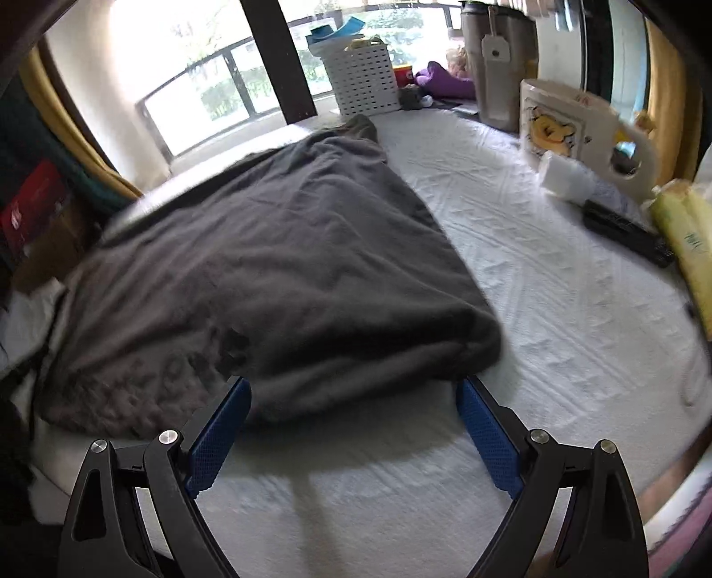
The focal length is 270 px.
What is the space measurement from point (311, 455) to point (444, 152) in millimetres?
274

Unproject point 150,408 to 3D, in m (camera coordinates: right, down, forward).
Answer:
(-0.142, 0.073, 0.144)

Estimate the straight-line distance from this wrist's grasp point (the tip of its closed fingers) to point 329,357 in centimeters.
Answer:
1.6

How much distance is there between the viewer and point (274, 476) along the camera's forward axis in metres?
0.11

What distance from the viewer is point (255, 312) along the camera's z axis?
151 mm

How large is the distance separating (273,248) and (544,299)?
17.4 centimetres

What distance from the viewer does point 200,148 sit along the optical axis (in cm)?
147.9

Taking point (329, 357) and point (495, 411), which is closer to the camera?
point (495, 411)

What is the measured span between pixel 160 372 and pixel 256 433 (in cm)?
9.7

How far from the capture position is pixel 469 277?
14.2 centimetres

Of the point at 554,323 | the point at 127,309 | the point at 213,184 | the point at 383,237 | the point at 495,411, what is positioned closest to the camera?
the point at 495,411

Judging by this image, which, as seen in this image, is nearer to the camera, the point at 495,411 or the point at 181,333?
the point at 495,411

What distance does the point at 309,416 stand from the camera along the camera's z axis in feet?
0.42

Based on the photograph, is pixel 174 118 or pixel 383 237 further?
pixel 174 118

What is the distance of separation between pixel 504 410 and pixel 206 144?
2130mm

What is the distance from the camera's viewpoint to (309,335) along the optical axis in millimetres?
133

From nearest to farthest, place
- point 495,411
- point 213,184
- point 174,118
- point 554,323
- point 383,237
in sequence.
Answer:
point 495,411
point 554,323
point 383,237
point 213,184
point 174,118

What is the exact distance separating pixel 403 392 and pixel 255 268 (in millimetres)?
119

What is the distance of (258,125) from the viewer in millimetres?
1482

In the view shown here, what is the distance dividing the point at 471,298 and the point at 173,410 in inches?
7.58

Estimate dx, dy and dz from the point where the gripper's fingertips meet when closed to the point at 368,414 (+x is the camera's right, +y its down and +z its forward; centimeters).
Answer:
(0.6, 1.5, -0.8)

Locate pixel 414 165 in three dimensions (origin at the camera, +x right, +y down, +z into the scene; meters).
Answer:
(0.057, -0.130, 0.226)

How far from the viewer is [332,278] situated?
0.15m

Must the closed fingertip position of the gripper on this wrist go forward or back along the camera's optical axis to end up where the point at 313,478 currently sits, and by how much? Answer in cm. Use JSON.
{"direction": "back", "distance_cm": 2.0}

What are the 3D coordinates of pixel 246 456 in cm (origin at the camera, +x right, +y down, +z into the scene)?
(-5.6, 8.0, 12.1)

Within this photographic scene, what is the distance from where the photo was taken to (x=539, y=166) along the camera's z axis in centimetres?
17.6

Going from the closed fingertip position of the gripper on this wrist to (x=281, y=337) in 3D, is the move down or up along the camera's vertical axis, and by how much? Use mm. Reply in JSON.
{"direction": "up", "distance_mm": 20}
